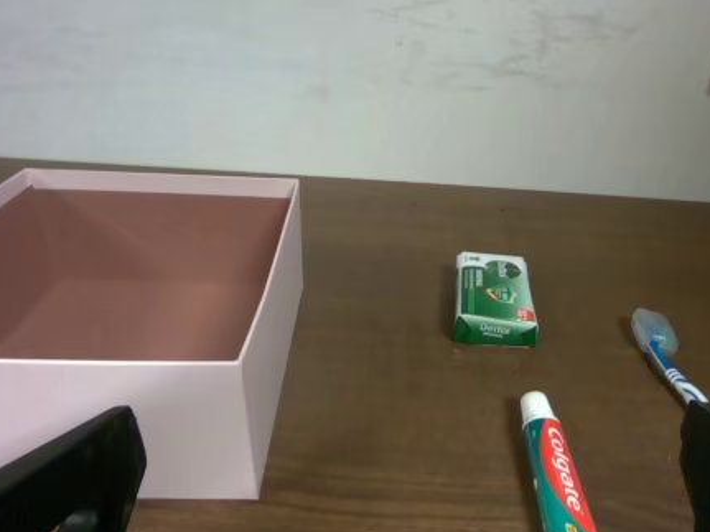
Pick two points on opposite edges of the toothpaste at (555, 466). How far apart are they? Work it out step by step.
Physical span ≈ 2.1 cm
Opposite edges: (532, 474), (572, 462)
Apparent span = √((572 - 532)² + (474 - 462)²) = 42 px
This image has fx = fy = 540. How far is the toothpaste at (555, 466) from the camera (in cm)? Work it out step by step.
Distance from the camera = focal length · physical span / apparent span = 540 · 2.1 / 42 = 27.0 cm
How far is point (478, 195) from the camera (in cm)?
60.9
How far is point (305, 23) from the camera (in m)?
0.549
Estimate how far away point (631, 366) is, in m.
0.367
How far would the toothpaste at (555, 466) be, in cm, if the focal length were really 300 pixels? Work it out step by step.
Distance from the camera = focal length · physical span / apparent span = 300 · 2.1 / 42 = 15.0 cm
